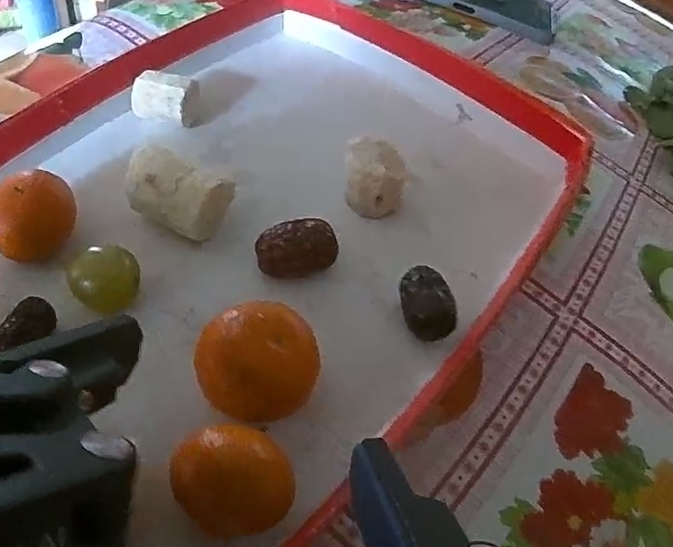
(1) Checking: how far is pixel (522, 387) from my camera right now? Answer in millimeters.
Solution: The depth is 188 mm.
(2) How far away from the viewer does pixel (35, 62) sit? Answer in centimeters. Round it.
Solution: The camera is 27 cm from pixel (35, 62).
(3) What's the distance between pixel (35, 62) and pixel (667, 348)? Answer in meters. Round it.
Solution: ~0.36 m
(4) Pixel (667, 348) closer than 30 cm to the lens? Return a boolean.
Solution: True
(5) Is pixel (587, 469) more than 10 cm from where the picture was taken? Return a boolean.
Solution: True
